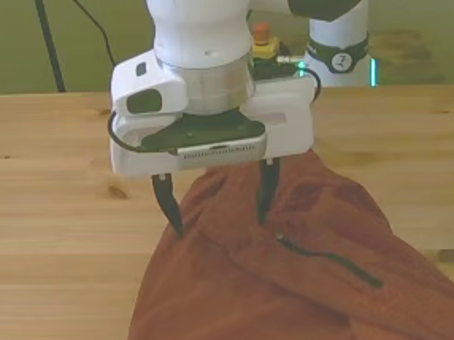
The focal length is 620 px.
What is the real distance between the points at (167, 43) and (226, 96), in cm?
6.9
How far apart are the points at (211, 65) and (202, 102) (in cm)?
3.6
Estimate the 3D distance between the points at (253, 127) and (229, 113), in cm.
3.6
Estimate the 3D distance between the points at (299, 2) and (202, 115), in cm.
13.4
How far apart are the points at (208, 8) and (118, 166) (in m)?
0.192
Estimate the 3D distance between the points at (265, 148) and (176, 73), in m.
0.133
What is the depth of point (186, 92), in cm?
53.9
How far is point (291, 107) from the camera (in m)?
0.592
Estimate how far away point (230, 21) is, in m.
0.512
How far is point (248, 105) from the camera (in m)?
0.583
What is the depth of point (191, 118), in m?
0.572
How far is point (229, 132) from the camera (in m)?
0.598
